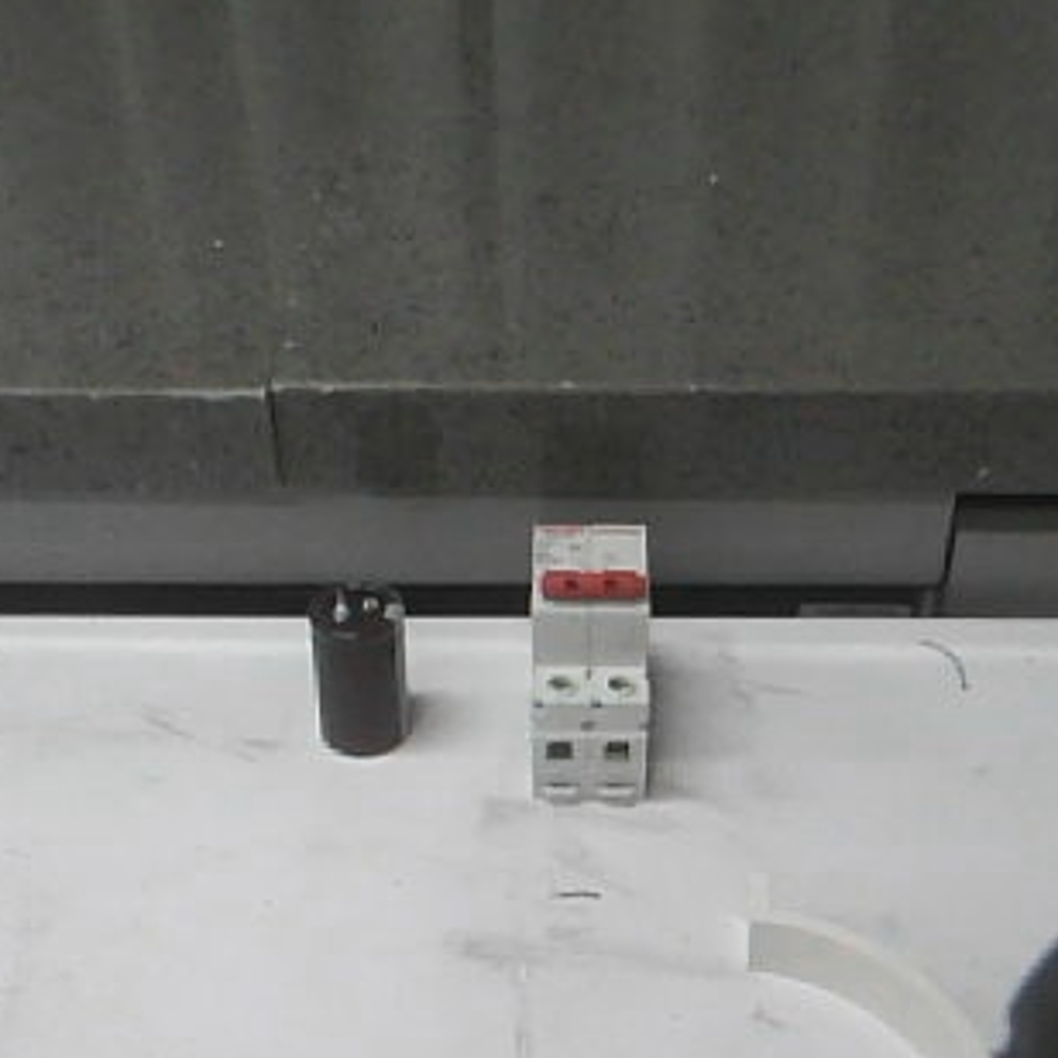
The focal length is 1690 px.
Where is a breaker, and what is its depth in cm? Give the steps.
Location: (589, 568)
Opposite edges: (590, 527), (590, 798)
Apparent size = 798 - 527 = 271 px
Physical size ≈ 8.3 cm
Depth = focal length · physical size / apparent size = 1690 · 8.3 / 271 = 51.8 cm
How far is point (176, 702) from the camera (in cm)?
57.1
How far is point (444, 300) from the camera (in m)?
0.585
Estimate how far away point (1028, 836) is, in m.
0.508
